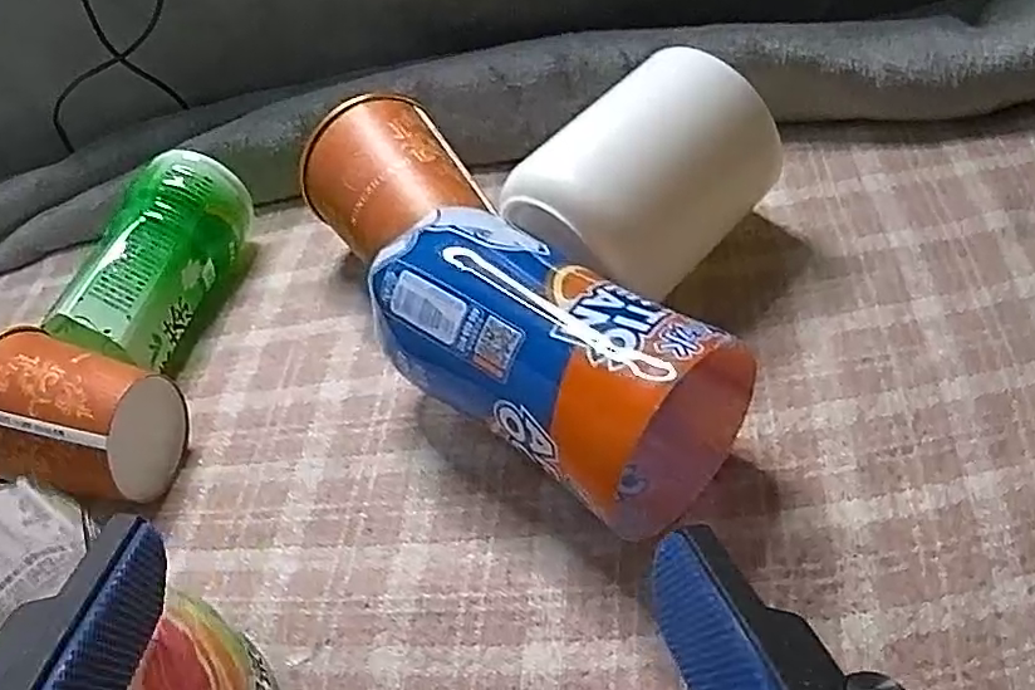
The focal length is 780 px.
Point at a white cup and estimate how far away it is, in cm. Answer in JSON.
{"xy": [638, 189], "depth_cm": 24.2}
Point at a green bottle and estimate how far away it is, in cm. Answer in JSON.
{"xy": [163, 257], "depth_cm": 34.0}
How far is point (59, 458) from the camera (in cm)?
27.3
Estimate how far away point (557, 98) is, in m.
0.349
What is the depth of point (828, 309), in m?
0.252
